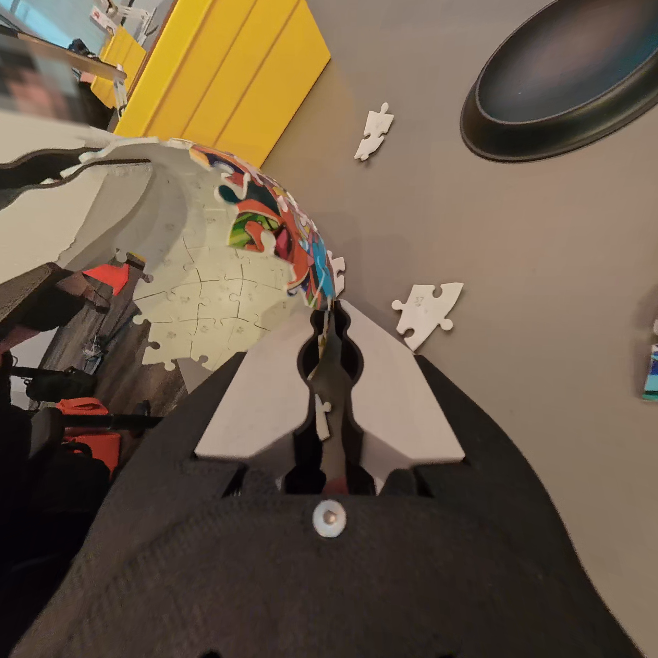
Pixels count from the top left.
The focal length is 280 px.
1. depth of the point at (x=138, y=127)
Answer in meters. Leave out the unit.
0.375
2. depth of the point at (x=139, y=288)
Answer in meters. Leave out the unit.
0.168
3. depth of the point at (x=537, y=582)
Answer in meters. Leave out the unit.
0.043
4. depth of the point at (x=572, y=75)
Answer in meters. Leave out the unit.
0.122
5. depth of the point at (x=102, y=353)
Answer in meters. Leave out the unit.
2.872
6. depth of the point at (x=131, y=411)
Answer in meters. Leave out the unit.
2.052
